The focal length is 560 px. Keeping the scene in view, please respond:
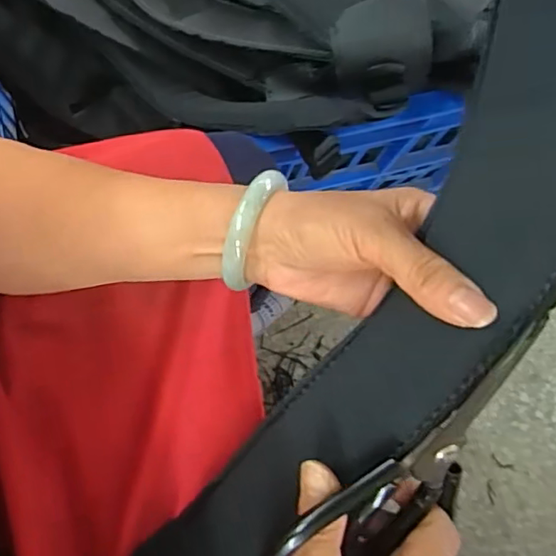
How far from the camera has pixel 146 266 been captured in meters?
0.319

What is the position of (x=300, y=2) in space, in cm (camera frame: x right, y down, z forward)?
(1.7, -25.5, 51.3)

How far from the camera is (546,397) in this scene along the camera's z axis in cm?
87.6

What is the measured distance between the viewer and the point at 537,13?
0.902ft

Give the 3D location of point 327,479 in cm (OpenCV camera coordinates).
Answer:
(1.9, 9.0, 27.1)

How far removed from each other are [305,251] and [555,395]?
716 mm

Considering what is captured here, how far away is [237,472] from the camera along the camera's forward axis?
330 millimetres

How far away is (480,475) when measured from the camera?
0.841 metres

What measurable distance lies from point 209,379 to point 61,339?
10.0 centimetres

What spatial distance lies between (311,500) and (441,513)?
70mm

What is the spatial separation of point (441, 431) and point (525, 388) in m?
0.666

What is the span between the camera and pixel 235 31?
510 mm

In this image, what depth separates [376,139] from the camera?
0.487m

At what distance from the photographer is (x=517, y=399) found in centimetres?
87.1

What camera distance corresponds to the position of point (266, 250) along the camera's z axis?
0.982 ft

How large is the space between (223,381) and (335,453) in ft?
0.351

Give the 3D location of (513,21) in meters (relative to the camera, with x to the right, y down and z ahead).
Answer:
(0.107, -0.122, 0.281)

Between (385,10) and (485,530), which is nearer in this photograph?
(385,10)

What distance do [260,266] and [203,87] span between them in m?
0.306
